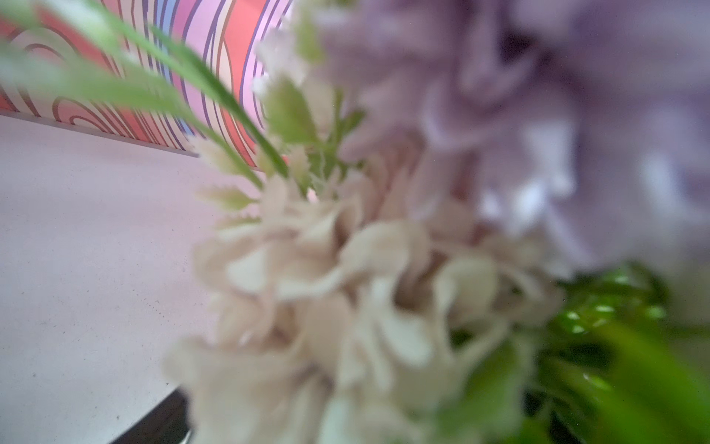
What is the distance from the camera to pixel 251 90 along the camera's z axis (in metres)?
0.472

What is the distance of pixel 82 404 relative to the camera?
199 millimetres

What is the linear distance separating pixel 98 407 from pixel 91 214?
203 mm

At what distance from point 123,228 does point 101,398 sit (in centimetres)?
17.9

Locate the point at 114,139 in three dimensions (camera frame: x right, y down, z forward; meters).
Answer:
(-0.391, -0.118, 0.398)

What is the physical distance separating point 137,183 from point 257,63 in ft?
0.891

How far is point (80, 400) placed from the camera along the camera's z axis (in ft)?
0.655

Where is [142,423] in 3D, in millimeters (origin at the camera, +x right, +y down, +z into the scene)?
(-53, 48, 61)

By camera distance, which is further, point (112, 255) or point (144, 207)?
point (144, 207)

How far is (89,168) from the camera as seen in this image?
0.328 meters

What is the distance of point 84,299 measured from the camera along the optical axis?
24.1 cm

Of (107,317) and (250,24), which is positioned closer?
(107,317)

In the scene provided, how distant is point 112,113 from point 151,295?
1.009 ft

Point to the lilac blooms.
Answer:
[538,115]

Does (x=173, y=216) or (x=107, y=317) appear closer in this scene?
(x=107, y=317)

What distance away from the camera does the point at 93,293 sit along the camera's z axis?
24.7 cm

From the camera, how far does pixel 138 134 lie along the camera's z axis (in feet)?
1.397

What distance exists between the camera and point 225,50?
41.2 centimetres
